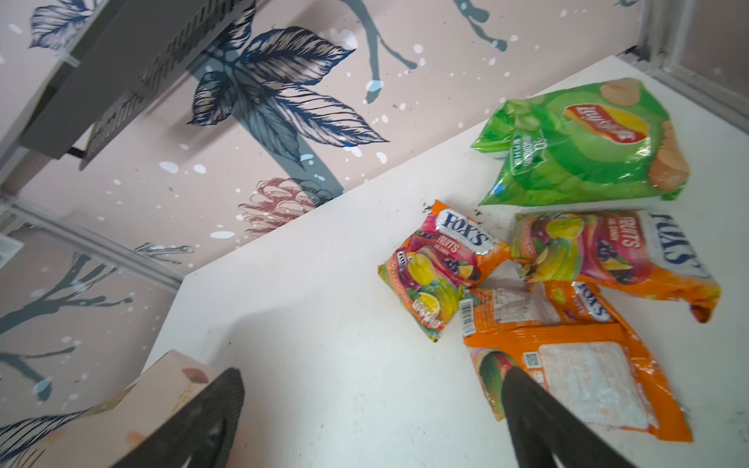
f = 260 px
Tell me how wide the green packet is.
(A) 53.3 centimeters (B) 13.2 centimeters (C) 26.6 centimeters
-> B
